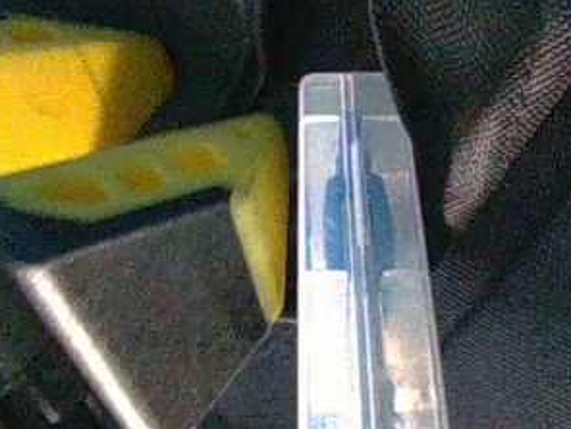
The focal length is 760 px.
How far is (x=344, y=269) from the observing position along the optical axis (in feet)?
0.32

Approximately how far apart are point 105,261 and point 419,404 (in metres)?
0.06

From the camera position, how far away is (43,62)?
17.7cm

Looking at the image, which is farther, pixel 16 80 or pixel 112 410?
pixel 16 80

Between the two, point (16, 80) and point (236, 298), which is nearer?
point (236, 298)

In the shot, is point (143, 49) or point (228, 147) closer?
point (228, 147)

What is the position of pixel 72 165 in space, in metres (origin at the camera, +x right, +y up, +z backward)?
(-0.036, 0.008, -0.136)

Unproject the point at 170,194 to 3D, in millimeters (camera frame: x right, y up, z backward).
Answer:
(-19, 3, -132)

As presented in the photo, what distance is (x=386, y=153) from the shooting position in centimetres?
11.3

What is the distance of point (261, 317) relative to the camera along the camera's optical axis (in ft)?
0.48

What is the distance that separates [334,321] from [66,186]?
0.06 m

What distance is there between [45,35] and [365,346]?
4.89 inches

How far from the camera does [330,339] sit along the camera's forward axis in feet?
0.30

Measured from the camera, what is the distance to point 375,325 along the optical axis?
0.09m

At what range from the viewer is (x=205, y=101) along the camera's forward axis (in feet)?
0.61

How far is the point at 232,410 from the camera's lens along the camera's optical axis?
0.23 m

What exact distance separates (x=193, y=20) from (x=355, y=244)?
0.302 ft

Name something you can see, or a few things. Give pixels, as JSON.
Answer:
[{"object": "clear plastic case", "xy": [363, 310]}]
